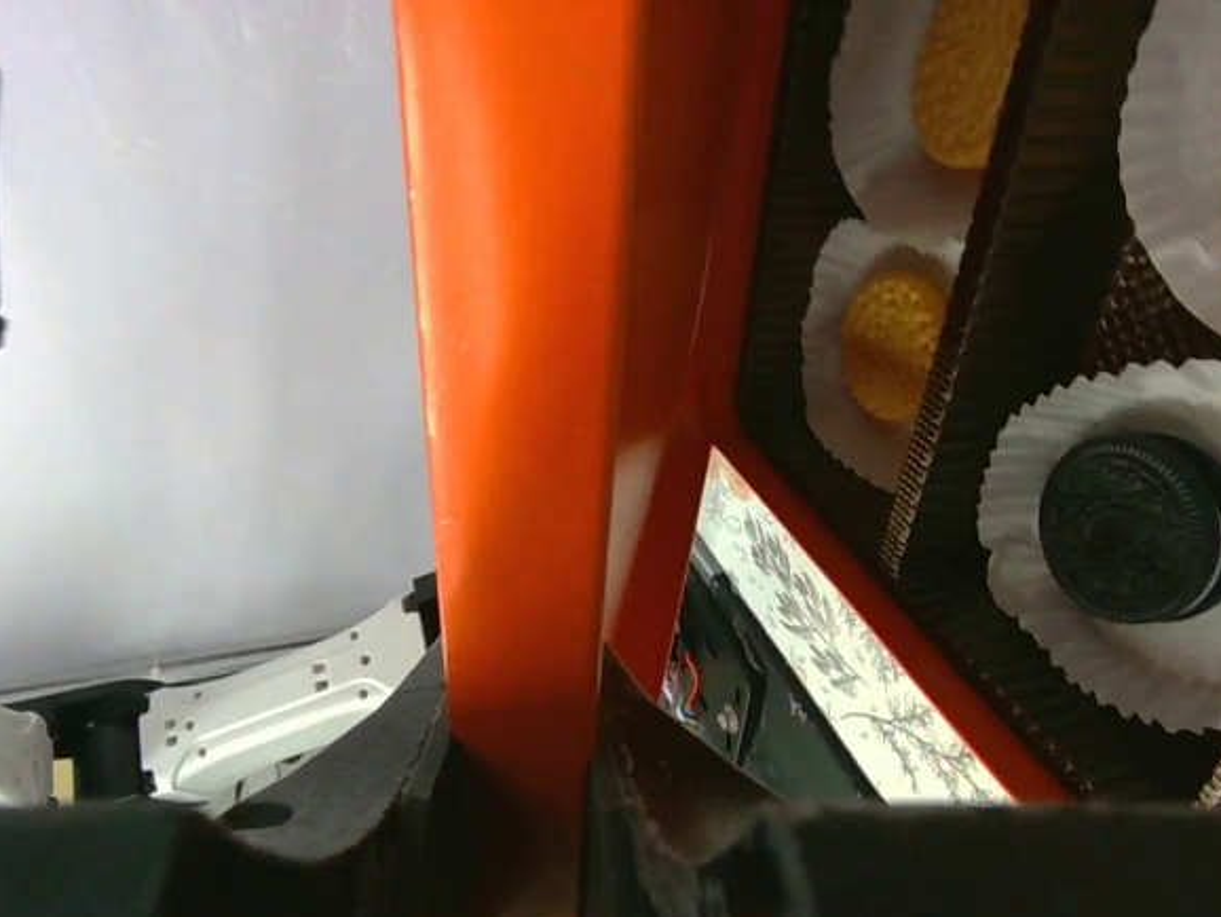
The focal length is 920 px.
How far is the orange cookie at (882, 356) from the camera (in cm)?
28.8
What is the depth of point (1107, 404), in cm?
21.7
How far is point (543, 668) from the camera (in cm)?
9.0
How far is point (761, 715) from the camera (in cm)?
46.0
